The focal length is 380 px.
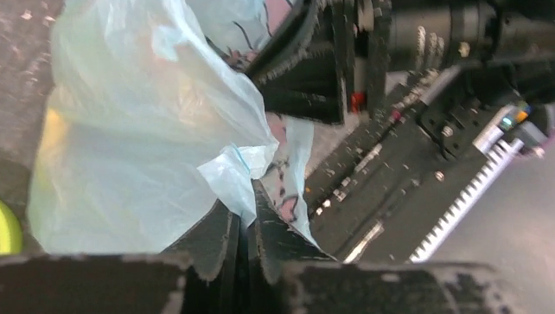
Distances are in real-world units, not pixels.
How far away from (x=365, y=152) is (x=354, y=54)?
0.848 feet

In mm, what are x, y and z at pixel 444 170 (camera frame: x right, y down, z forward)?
(196, 16, 457)

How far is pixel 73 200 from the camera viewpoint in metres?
0.308

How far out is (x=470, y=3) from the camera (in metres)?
0.193

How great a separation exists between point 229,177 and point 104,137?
210 millimetres

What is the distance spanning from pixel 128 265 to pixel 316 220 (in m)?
0.402

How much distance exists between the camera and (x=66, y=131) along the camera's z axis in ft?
1.051

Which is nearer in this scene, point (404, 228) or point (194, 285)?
point (194, 285)

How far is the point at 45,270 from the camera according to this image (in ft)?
0.104

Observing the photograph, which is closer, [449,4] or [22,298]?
[22,298]

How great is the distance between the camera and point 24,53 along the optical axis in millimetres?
387

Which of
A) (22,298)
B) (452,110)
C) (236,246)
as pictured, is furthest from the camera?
(452,110)

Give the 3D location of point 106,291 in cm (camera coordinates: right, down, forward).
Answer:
(-1.4, 1.1, 3.1)

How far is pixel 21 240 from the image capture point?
35.0cm

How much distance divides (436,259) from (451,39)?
0.315 metres

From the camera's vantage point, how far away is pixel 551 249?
47.1cm

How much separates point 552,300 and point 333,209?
280 millimetres

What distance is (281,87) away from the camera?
9.58 inches

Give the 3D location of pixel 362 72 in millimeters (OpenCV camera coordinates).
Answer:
(48, -49, 217)

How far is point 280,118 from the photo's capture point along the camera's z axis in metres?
0.286

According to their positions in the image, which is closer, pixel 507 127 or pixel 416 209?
pixel 416 209

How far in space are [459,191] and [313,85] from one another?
0.997 ft

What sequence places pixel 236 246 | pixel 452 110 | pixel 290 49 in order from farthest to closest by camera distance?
pixel 452 110 > pixel 290 49 > pixel 236 246
